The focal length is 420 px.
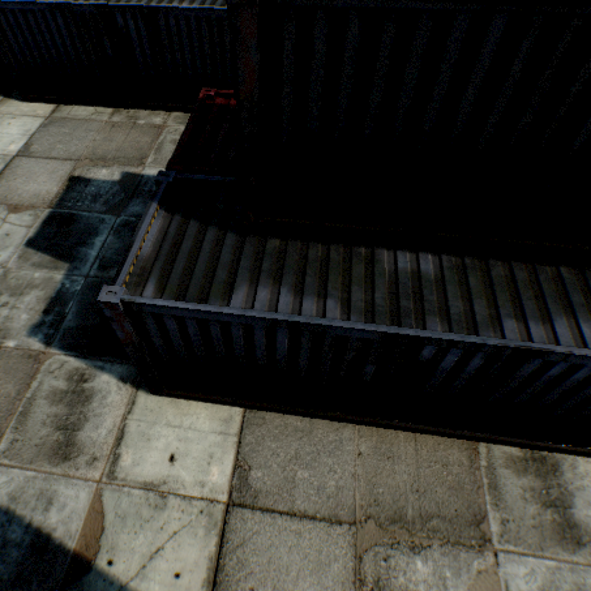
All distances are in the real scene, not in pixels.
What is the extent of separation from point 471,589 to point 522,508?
1.46 meters

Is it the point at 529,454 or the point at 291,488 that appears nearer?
the point at 291,488

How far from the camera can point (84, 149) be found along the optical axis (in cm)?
1159

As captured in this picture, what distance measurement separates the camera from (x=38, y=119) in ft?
40.7

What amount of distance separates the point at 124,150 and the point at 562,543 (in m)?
12.8

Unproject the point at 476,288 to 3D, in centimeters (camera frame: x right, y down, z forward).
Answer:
(228, -10, 555)

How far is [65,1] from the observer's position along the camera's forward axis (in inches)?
414

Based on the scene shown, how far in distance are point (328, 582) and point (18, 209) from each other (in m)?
10.6

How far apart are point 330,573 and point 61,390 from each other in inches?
212

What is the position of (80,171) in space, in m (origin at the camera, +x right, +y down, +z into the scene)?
(-6.02, -3.46, 11.01)

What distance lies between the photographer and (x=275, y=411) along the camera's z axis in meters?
7.43

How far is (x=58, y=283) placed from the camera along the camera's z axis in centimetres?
878

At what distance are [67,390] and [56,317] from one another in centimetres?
173

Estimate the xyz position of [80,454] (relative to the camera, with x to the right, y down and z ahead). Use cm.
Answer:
(-362, 265, 682)

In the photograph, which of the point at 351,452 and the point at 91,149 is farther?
the point at 91,149

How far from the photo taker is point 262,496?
21.9ft

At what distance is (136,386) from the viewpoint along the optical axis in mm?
7547

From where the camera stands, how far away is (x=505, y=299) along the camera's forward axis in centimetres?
548

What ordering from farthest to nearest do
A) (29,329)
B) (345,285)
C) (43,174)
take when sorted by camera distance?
(43,174)
(29,329)
(345,285)

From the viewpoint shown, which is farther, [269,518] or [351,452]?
[351,452]

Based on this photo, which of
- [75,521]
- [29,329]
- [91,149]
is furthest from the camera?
[91,149]

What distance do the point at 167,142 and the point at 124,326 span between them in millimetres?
8235

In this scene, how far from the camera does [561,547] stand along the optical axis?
6.57 metres
